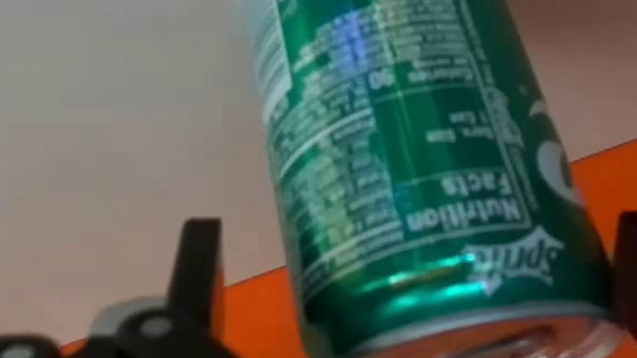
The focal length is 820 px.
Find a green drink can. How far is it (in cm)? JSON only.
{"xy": [441, 239], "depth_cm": 13.7}
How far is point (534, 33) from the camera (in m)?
0.235
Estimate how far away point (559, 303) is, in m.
0.135
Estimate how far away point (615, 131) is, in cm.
29.1
